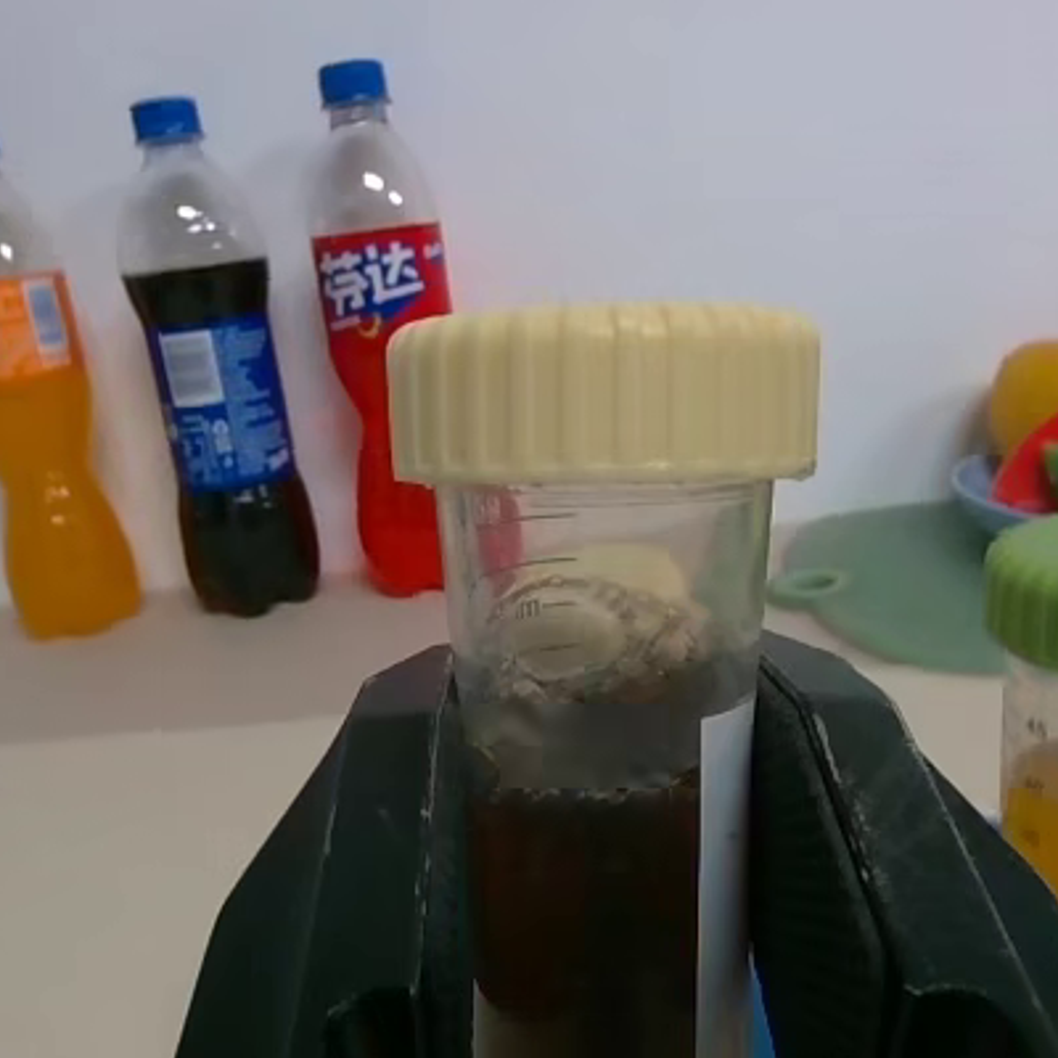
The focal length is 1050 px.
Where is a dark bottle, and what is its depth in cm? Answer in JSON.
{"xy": [191, 252], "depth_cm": 48.2}
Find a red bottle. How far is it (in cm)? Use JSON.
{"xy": [379, 257], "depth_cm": 47.5}
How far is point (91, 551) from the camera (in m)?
0.528
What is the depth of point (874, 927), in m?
0.061
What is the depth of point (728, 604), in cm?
7.8
